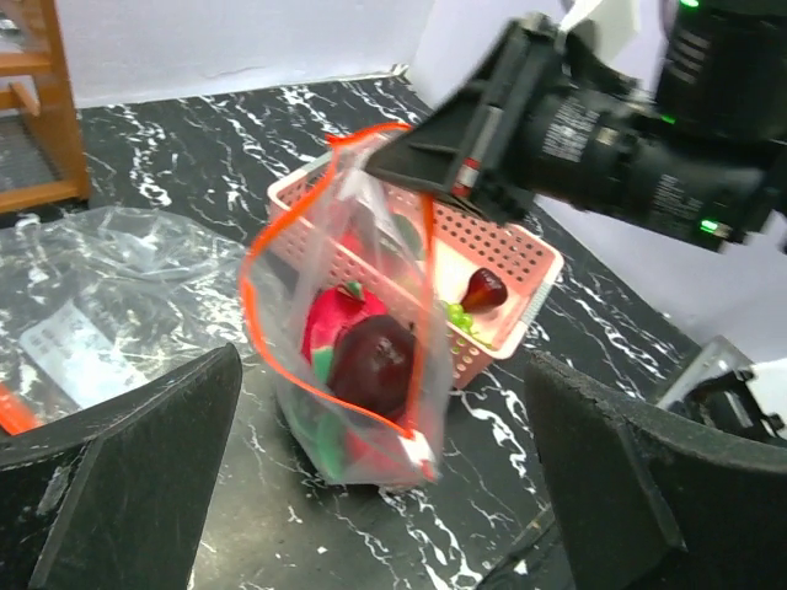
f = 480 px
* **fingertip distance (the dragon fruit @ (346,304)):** 21.9 cm
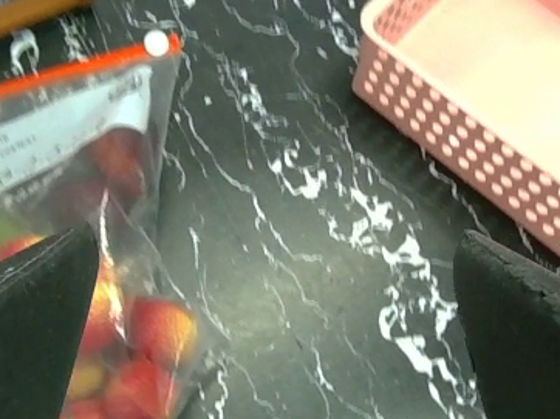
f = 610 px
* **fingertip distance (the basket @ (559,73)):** 43.6 cm
